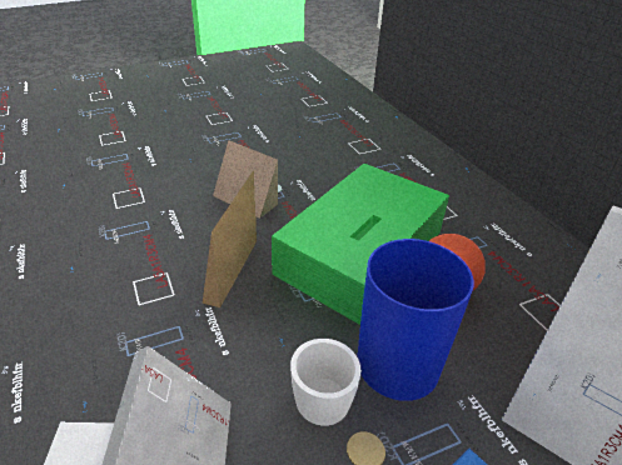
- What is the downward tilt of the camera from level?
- about 40 degrees
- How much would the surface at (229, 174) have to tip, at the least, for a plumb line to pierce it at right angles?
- about 61 degrees
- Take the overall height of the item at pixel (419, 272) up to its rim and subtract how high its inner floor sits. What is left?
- about 3.9 inches
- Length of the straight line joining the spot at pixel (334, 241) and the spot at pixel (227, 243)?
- about 3.7 inches
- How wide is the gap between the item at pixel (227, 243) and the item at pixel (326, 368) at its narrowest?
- about 3.9 inches
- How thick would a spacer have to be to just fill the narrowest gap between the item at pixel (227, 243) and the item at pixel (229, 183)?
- about 1.5 inches
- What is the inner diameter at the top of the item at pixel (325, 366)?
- about 1.6 inches
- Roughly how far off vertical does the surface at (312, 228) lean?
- about 90 degrees
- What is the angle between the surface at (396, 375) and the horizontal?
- about 88 degrees
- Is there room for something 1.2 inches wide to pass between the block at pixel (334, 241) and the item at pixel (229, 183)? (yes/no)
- yes
